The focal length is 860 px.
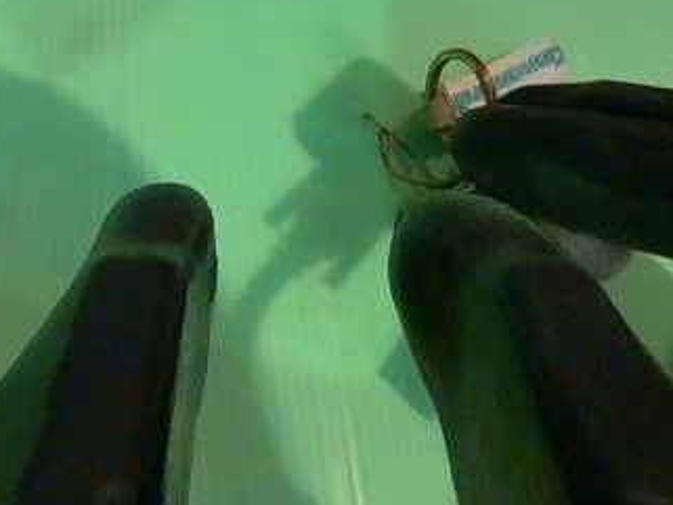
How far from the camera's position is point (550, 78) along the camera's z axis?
0.800ft

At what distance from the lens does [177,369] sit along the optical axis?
70mm

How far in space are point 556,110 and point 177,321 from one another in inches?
5.46

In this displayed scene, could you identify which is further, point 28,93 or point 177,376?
point 28,93

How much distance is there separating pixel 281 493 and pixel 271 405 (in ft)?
0.057

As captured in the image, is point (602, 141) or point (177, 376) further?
point (602, 141)

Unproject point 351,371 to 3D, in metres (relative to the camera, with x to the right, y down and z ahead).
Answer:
(0.003, 0.026, 0.190)

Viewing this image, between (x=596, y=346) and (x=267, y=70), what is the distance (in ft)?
0.556

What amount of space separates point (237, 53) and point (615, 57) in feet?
0.520

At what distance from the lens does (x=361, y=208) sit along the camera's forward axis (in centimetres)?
21.6

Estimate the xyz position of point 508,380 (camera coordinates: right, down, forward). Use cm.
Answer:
(1.4, 1.0, 7.3)

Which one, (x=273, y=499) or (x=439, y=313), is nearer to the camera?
(x=439, y=313)

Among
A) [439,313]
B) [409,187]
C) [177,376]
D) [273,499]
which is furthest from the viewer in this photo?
[409,187]

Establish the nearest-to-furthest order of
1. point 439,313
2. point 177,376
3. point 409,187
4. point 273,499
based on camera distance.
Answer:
point 177,376, point 439,313, point 273,499, point 409,187

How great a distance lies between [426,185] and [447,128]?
0.75 inches

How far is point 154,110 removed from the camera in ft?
0.660

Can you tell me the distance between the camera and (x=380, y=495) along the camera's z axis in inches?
7.04

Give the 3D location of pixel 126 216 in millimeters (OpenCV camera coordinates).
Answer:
(-23, -4, 93)

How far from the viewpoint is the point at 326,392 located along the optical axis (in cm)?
18.4

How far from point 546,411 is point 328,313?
12.8 cm

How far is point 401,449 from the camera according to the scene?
0.186 metres

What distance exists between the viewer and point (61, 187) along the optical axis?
179 mm

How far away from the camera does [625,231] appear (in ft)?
0.596
